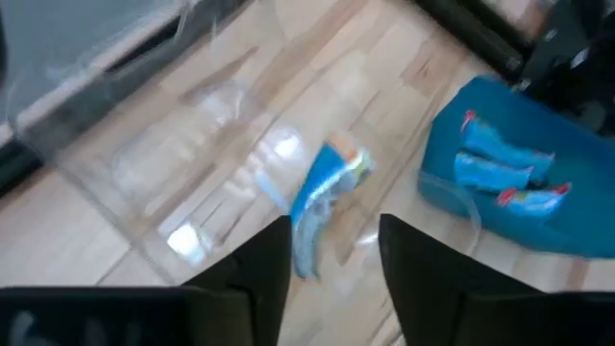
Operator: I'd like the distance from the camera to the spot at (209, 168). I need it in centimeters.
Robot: The spot at (209, 168) sits about 28.0 centimeters away.
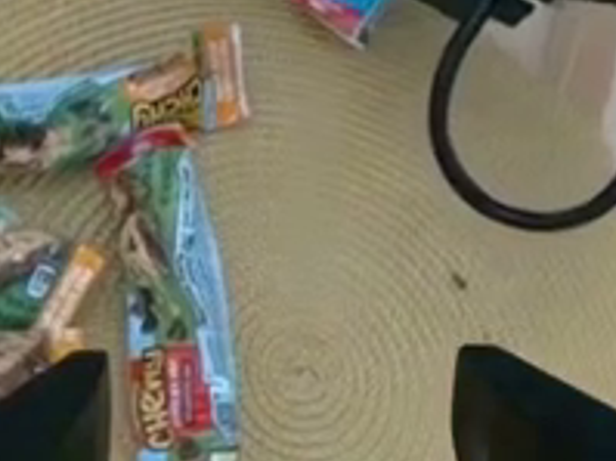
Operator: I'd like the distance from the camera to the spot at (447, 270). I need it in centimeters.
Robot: The spot at (447, 270) sits about 40.6 centimeters away.
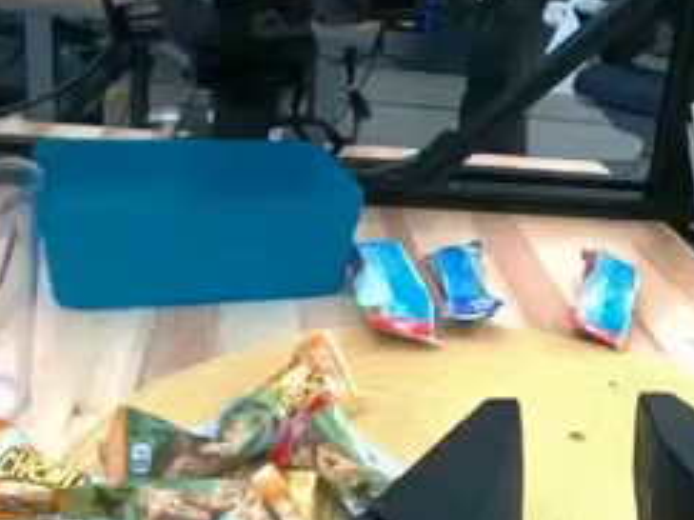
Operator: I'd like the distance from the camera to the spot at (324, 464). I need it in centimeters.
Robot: The spot at (324, 464) sits about 38.1 centimeters away.
